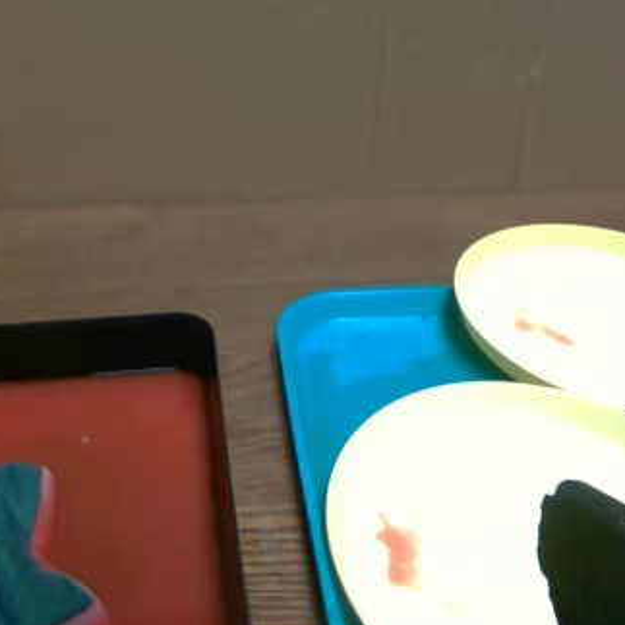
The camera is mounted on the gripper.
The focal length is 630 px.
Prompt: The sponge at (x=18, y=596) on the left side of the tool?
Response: yes

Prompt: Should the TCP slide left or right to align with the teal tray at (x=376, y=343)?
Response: right

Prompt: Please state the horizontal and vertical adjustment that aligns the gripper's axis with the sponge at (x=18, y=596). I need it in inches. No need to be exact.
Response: left: 3 inches, down: 6 inches

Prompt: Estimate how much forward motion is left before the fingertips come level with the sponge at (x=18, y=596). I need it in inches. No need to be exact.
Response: 4 inches

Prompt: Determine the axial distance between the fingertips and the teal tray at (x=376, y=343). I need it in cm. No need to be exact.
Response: 28 centimeters

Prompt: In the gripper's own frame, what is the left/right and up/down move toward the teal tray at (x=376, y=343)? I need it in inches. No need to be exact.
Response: right: 3 inches, down: 5 inches

